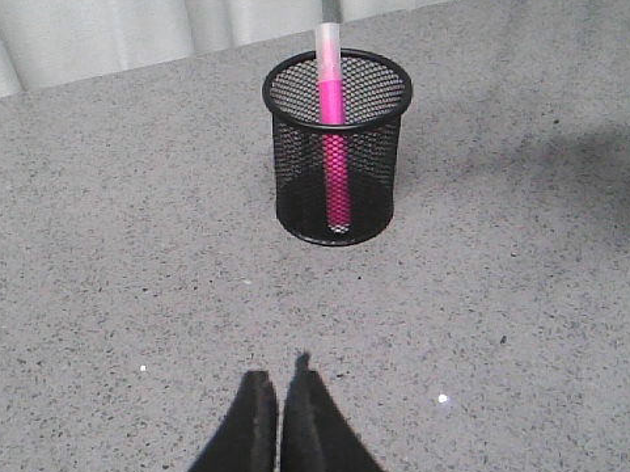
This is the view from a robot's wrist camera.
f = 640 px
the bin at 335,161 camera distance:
0.373 metres
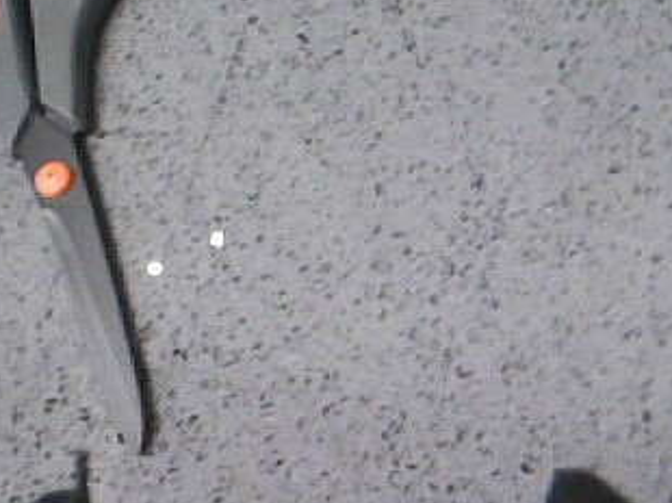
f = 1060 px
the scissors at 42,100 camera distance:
0.297 metres
